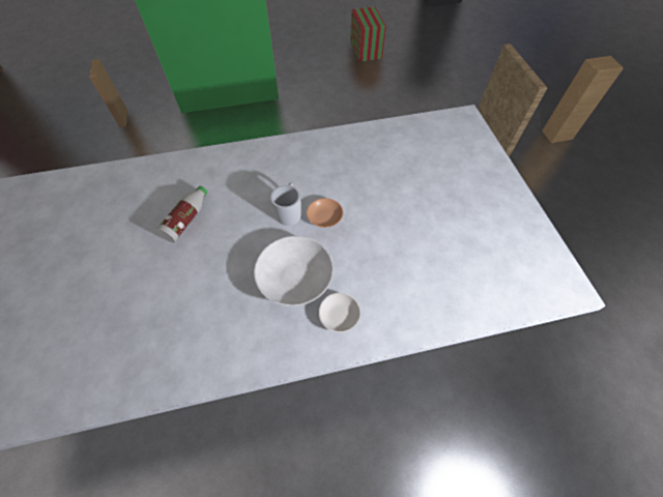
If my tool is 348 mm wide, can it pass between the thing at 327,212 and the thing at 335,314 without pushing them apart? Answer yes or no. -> No.
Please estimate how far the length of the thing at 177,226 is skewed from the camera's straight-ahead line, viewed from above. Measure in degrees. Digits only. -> 24
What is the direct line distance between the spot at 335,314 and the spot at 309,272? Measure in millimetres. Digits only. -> 129
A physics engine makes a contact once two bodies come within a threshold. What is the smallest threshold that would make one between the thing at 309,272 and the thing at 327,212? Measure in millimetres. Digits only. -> 64
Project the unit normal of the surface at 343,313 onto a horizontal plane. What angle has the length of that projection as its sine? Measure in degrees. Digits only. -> 1
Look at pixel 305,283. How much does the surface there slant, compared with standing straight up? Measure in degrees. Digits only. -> 89
